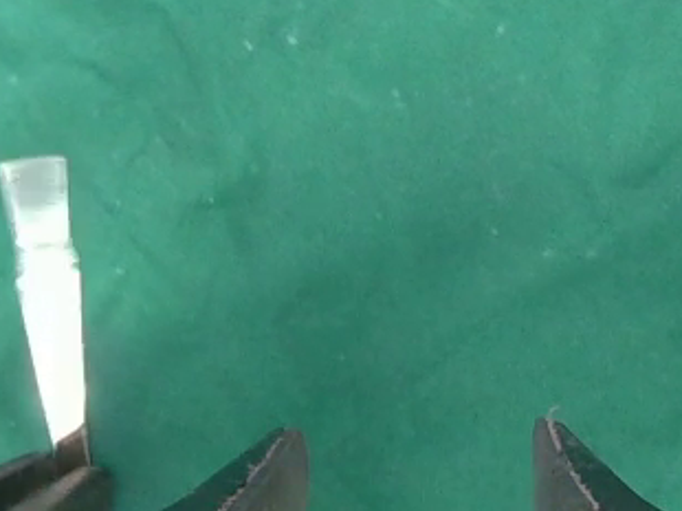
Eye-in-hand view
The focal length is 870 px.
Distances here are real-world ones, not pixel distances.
Input: Next, the distance between the spot at (661, 373) and the spot at (221, 316). Roughly is fine.
Output: Roughly 12 cm.
Input: How far does the camera sit from the spot at (658, 12)? Roughly is fine.
Output: About 21 cm.
Input: Guess how far the spot at (661, 373) is from the lens. Roughly is fine.
Output: Depth: 21 cm.
Input: Please determine whether the spot at (91, 324) is closer to the camera than the spot at (588, 443). (Y/N)
Output: N
Input: So is the spot at (221, 316) further from the camera than 30 cm, would you say? (Y/N)
Output: N
Input: Estimate depth: the spot at (416, 126). Roughly is fine.
Output: 23 cm, roughly.
